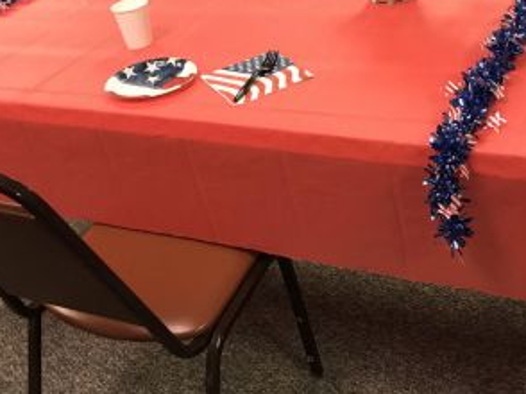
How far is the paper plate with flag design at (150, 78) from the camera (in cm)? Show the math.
Endpoints: (104, 86), (197, 71)
True size ≈ 17.3 cm
Size in the image = √((197 - 104)² + (86 - 71)²) = 94 px
Focal length ≈ 780 px
Distance = focal length × true size / size in the image = 780 × 17.3 / 94 = 143.6 cm
